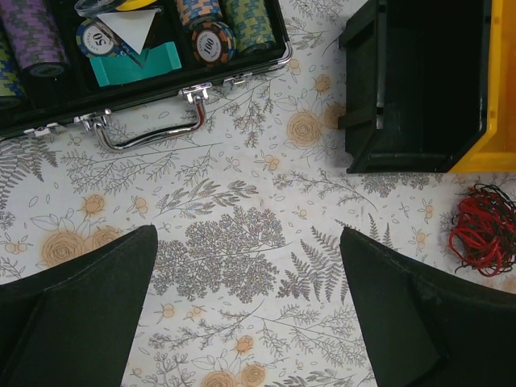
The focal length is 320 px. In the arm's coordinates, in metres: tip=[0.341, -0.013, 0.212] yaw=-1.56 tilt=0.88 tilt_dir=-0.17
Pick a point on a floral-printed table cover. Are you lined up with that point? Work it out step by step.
Floral-printed table cover: pixel (250, 197)
Where the gripper would land if it went straight down: (213, 210)
Gap right in the image: about 0.039 m
Gap up in the image: about 0.013 m
Image right, in the arm's axes = (cos(yaw), sin(yaw)) = (cos(-1.56), sin(-1.56)) = (0.011, -1.000)
Image up, in the arm's axes = (-sin(yaw), cos(yaw)) = (1.000, 0.011)
Move = gap right * image right + gap up * image up = 0.039 * (0.011, -1.000) + 0.013 * (1.000, 0.011) = (0.013, -0.039) m
Target = tip + move = (0.341, -0.013) + (0.013, -0.039) = (0.354, -0.052) m
Length of the move = sqrt(0.013^2 + (-0.039)^2) = 0.041 m
Lined up (within 0.02 m)? 0.041 >= 0.02, so no
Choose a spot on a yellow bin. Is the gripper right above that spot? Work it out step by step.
Yellow bin: pixel (493, 153)
Where the gripper would land if it went straight down: (213, 210)
Gap right in the image: about 0.306 m
Gap up in the image: about 0.063 m
Image right, in the arm's axes = (cos(yaw), sin(yaw)) = (cos(-1.56), sin(-1.56)) = (0.011, -1.000)
Image up, in the arm's axes = (-sin(yaw), cos(yaw)) = (1.000, 0.011)
Move = gap right * image right + gap up * image up = 0.306 * (0.011, -1.000) + 0.063 * (1.000, 0.011) = (0.066, -0.305) m
Target = tip + move = (0.341, -0.013) + (0.066, -0.305) = (0.407, -0.318) m
Length of the move = sqrt(0.066^2 + (-0.305)^2) = 0.312 m
Lined up (within 0.02 m)? 0.312 >= 0.02, so no
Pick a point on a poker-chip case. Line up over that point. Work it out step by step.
Poker-chip case: pixel (61, 101)
Where the gripper would land if it went straight down: (213, 210)
Gap right in the image: about -0.139 m
Gap up in the image: about 0.100 m
Image right, in the arm's axes = (cos(yaw), sin(yaw)) = (cos(-1.56), sin(-1.56)) = (0.011, -1.000)
Image up, in the arm's axes = (-sin(yaw), cos(yaw)) = (1.000, 0.011)
Move = gap right * image right + gap up * image up = -0.139 * (0.011, -1.000) + 0.100 * (1.000, 0.011) = (0.098, 0.140) m
Target = tip + move = (0.341, -0.013) + (0.098, 0.140) = (0.439, 0.127) m
Length of the move = sqrt(0.098^2 + 0.140^2) = 0.171 m
Lined up to begin with (within 0.02 m)? 0.171 >= 0.02, so no
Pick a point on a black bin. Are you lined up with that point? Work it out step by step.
Black bin: pixel (418, 52)
Where the gripper would land if it went straight down: (213, 210)
Gap right in the image: about 0.237 m
Gap up in the image: about 0.183 m
Image right, in the arm's axes = (cos(yaw), sin(yaw)) = (cos(-1.56), sin(-1.56)) = (0.011, -1.000)
Image up, in the arm's axes = (-sin(yaw), cos(yaw)) = (1.000, 0.011)
Move = gap right * image right + gap up * image up = 0.237 * (0.011, -1.000) + 0.183 * (1.000, 0.011) = (0.186, -0.235) m
Target = tip + move = (0.341, -0.013) + (0.186, -0.235) = (0.527, -0.248) m
Length of the move = sqrt(0.186^2 + (-0.235)^2) = 0.300 m
Lined up (within 0.02 m)? 0.300 >= 0.02, so no
